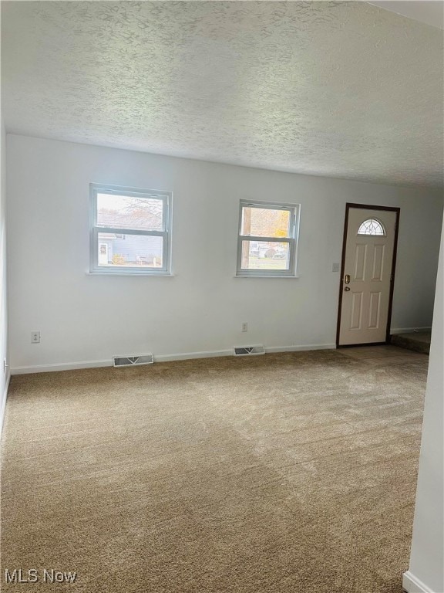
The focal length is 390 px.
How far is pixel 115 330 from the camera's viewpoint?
445 cm

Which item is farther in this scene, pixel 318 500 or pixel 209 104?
pixel 209 104

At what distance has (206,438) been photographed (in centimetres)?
284

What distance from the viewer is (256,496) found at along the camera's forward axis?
218 centimetres

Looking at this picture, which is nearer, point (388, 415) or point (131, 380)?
point (388, 415)

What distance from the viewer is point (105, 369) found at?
14.2 ft

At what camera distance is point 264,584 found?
1597 mm

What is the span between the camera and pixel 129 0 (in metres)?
1.60

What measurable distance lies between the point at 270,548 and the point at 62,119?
3.40m

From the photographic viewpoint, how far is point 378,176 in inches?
203

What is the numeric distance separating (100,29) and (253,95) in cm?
107

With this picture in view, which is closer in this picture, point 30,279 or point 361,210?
point 30,279

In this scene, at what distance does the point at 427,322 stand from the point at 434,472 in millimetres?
5755

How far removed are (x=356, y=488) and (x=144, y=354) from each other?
2931mm

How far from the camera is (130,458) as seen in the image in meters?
2.54

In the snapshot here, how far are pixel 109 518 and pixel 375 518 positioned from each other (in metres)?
1.37

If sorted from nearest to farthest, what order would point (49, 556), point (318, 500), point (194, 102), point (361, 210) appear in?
point (49, 556) → point (318, 500) → point (194, 102) → point (361, 210)

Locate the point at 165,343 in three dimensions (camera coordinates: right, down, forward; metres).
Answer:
(-0.69, 0.57, 4.73)

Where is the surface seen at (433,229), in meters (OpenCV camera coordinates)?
(3.50, -1.10, 6.40)

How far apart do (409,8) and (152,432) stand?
9.22ft

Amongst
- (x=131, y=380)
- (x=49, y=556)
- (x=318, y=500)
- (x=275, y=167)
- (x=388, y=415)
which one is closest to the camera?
(x=49, y=556)

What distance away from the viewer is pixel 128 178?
4.32 meters

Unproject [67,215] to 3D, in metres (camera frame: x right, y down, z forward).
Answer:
(-1.64, -0.85, 4.10)
